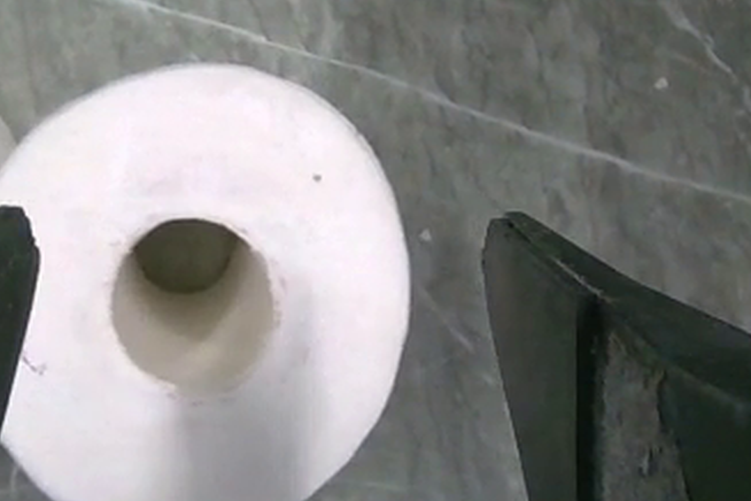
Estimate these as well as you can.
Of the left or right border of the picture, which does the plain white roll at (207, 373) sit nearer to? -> Left
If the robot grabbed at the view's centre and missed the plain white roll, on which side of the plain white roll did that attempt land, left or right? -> Right
